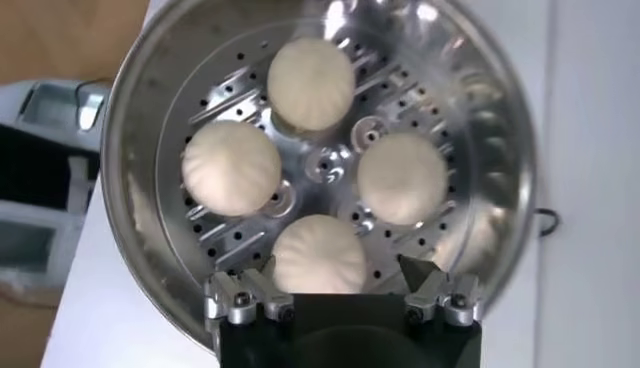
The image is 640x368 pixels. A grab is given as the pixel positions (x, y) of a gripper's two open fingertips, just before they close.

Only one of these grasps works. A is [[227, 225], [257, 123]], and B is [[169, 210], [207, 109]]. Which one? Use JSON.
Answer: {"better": "A", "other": "slips"}

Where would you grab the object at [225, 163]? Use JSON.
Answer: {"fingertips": [[191, 209], [277, 134]]}

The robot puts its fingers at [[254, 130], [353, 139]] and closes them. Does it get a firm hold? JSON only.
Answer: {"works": false, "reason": "slips"}

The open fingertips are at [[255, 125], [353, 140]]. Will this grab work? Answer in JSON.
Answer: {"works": false, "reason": "slips"}

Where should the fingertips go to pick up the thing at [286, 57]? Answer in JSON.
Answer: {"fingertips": [[259, 83], [361, 98]]}

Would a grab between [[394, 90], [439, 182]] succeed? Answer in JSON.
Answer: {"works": false, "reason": "finger_hits_object"}

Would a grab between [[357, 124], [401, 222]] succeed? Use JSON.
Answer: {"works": false, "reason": "slips"}

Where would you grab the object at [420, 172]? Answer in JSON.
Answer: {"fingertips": [[374, 132], [423, 227]]}

